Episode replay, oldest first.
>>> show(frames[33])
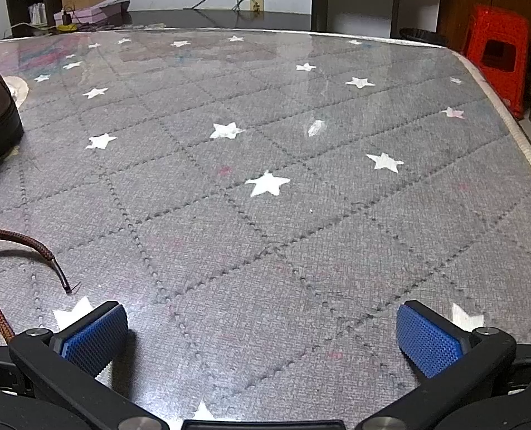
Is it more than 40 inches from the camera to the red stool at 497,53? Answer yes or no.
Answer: Yes
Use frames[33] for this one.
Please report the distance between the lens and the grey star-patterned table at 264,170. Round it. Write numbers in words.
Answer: Ten inches
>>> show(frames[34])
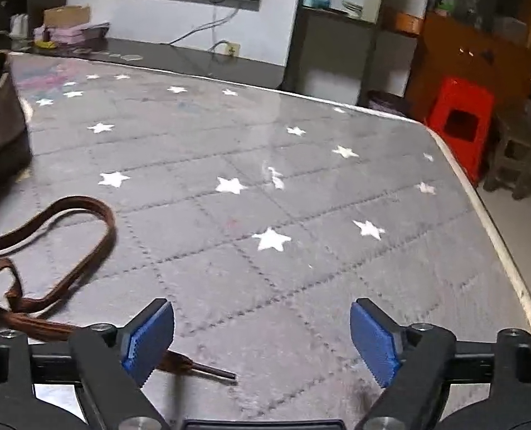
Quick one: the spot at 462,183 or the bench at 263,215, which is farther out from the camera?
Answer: The spot at 462,183
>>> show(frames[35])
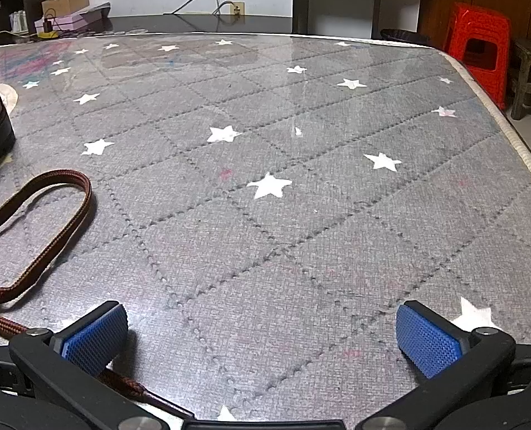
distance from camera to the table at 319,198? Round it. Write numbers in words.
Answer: Nine inches
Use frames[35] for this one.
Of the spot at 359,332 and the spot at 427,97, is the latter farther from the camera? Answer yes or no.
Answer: Yes
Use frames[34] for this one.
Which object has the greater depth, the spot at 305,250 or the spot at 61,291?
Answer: The spot at 305,250
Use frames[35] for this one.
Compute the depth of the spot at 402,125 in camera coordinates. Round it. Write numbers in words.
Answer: Twelve inches
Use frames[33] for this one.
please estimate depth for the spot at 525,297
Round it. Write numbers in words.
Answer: Six inches
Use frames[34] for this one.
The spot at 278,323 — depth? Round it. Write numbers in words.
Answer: Eight inches
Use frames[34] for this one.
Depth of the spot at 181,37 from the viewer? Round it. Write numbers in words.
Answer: Ninety inches
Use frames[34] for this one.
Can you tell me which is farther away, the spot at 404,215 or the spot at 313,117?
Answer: The spot at 313,117
